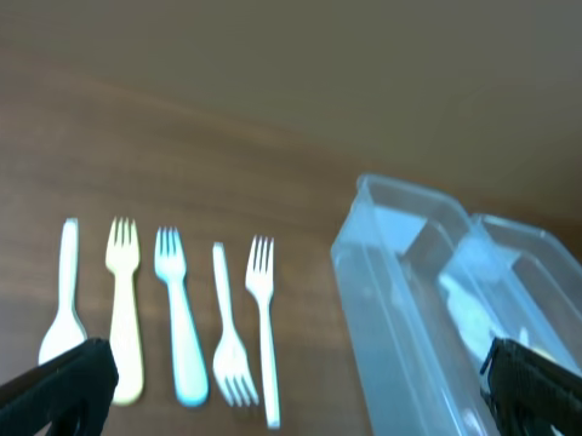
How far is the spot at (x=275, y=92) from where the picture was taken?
roughly 581 millimeters
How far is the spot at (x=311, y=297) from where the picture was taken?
roughly 389 millimeters
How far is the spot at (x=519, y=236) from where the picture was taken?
roughly 456 millimeters
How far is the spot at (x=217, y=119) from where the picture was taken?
roughly 585 millimeters
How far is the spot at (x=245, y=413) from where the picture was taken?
roughly 283 millimeters
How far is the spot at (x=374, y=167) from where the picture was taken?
roughly 653 millimeters
